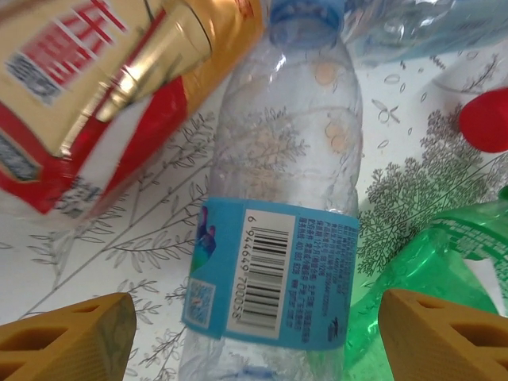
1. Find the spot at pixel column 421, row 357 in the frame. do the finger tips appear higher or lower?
higher
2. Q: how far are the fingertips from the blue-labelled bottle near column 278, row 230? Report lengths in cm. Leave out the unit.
2.7
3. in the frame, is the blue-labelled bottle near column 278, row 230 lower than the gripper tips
no
